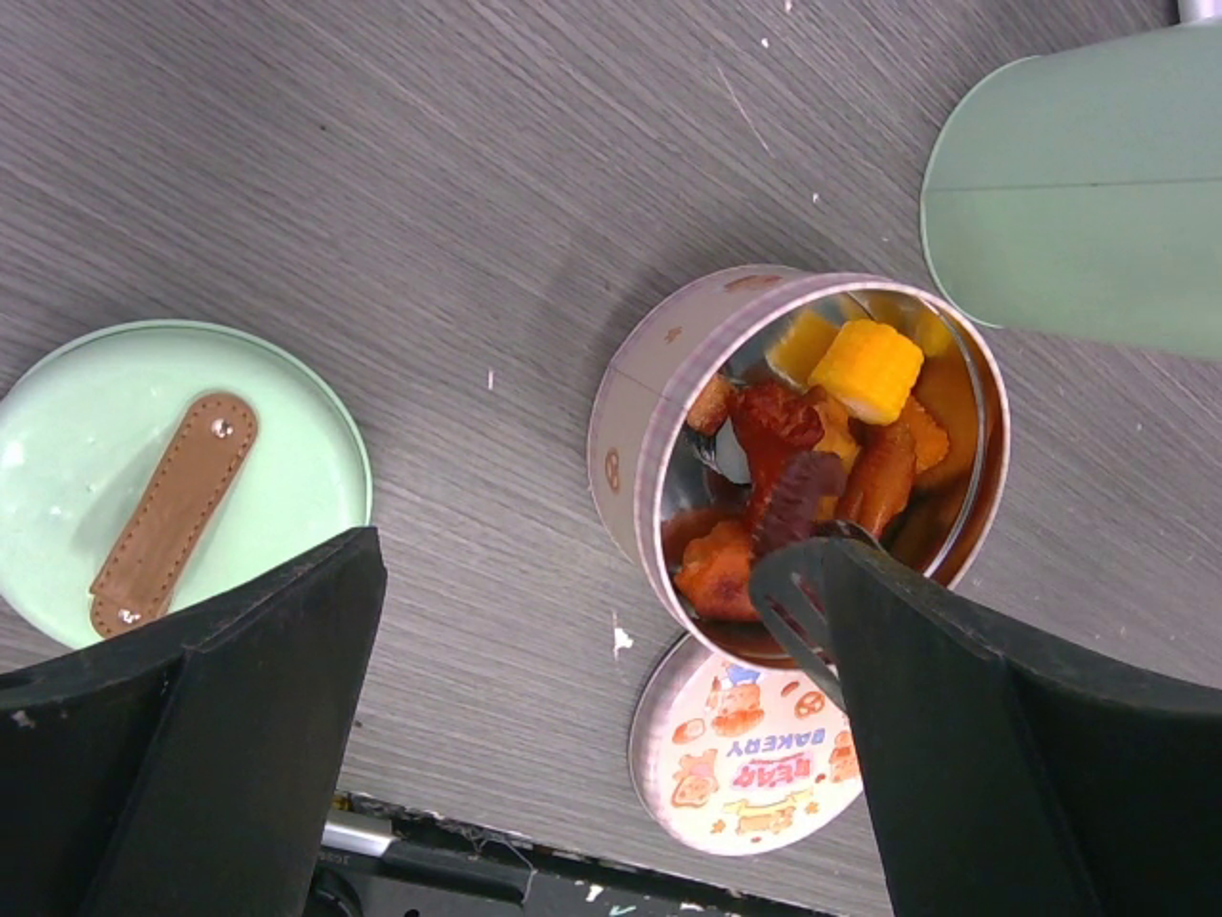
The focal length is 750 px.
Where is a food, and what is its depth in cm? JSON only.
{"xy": [867, 367], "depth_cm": 26.6}
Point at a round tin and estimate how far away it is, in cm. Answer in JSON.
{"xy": [739, 749], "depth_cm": 32.7}
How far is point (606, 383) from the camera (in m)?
0.27
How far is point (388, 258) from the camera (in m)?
0.24
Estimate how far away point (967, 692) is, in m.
0.09
